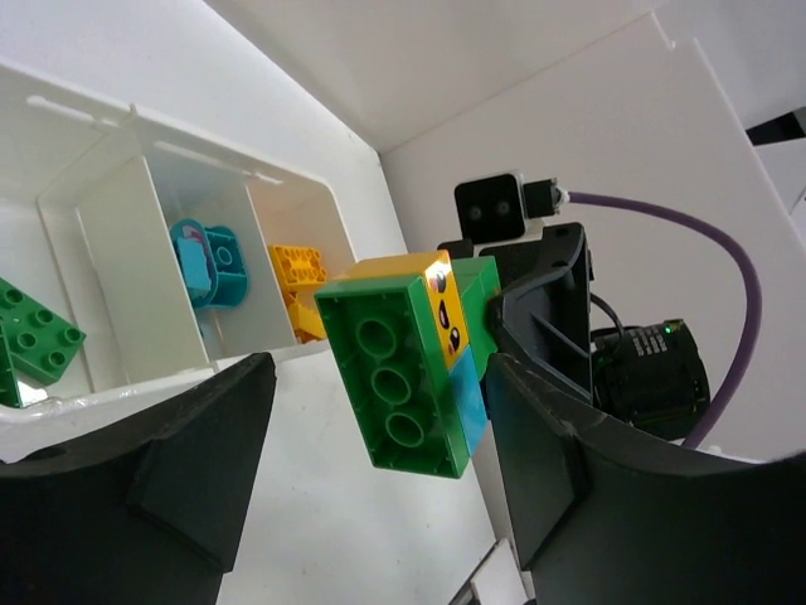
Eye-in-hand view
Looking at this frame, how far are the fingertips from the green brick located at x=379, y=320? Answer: 0.020 meters
